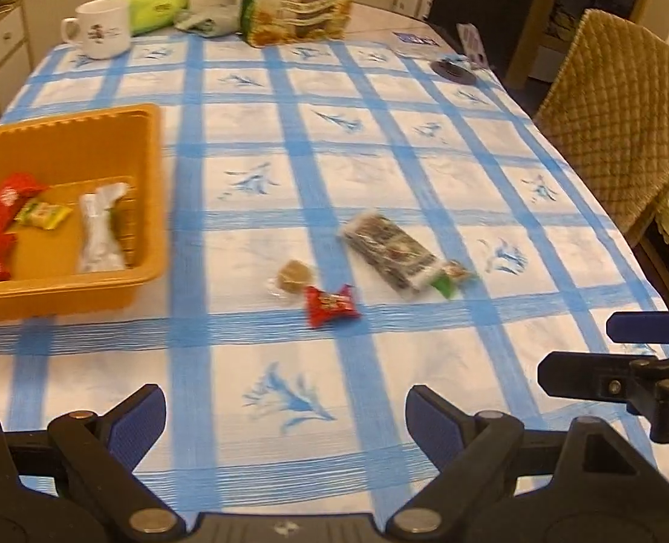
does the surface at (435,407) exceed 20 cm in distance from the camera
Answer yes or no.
no
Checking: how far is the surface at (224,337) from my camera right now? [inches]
~12.2 in
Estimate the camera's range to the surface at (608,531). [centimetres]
~5.1 cm
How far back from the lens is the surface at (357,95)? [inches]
~23.0 in
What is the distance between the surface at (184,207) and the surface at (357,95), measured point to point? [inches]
~12.5 in
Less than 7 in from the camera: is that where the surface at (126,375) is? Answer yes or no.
no
